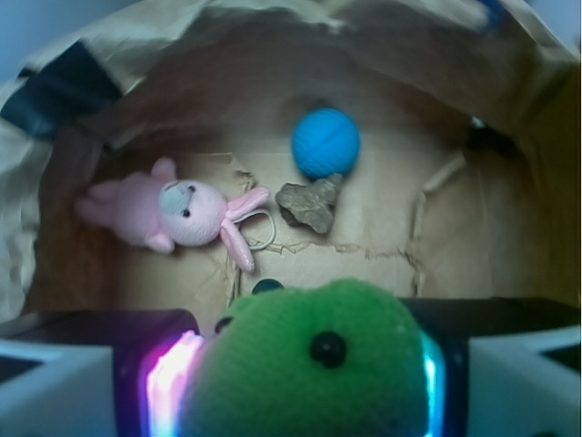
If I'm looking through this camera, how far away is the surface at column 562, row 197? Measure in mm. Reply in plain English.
It's about 130 millimetres away.
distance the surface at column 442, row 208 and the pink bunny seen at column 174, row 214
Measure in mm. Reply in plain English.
Somewhere around 161 millimetres.
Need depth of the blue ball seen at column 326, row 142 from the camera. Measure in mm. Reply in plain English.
Roughly 161 millimetres from the viewpoint.
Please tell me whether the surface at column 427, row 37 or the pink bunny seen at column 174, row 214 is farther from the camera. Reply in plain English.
The pink bunny seen at column 174, row 214 is the more distant one.
